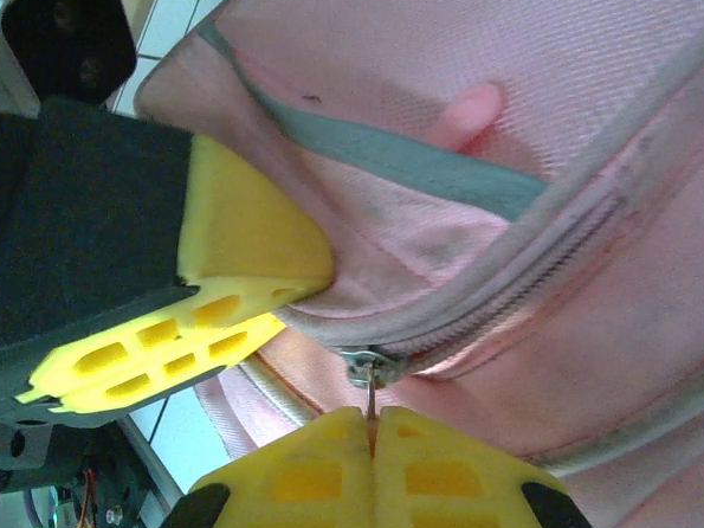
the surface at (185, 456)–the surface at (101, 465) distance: 96 mm
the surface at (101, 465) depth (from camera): 379 mm
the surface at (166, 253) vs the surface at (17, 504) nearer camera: the surface at (166, 253)
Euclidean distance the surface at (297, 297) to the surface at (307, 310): 5 mm
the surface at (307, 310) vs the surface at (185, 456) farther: the surface at (185, 456)
